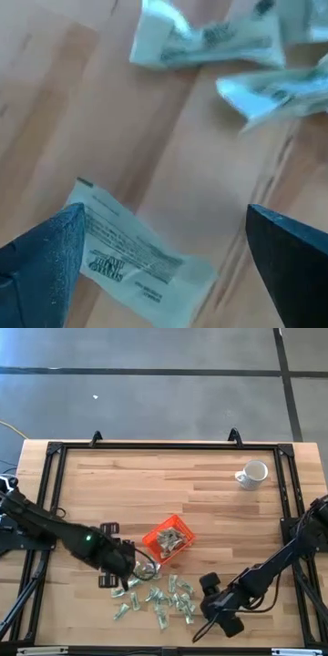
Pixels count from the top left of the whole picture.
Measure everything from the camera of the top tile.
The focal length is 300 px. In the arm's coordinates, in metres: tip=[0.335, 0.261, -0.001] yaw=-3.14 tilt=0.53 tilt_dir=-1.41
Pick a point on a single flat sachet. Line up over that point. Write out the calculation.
Single flat sachet: at (132, 253)
Going straight down, the gripper lands at: (170, 214)
Offset right in the picture ≈ -0.014 m
Offset up in the picture ≈ -0.015 m
Picture right, in the arm's axes = (cos(yaw), sin(yaw)) = (cos(-3.14), sin(-3.14)) = (-1.000, -0.002)
Picture up, in the arm's axes = (-sin(yaw), cos(yaw)) = (0.002, -1.000)
Move = offset right * picture right + offset up * picture up = -0.014 * (-1.000, -0.002) + (-0.015) * (0.002, -1.000) = (0.014, 0.015) m
Goal = tip + move = (0.335, 0.261) + (0.014, 0.015) = (0.349, 0.276) m
Distance to move = sqrt(0.014^2 + 0.015^2) = 0.021 m
Lined up already (within 0.02 m)? 0.021 >= 0.02, so no
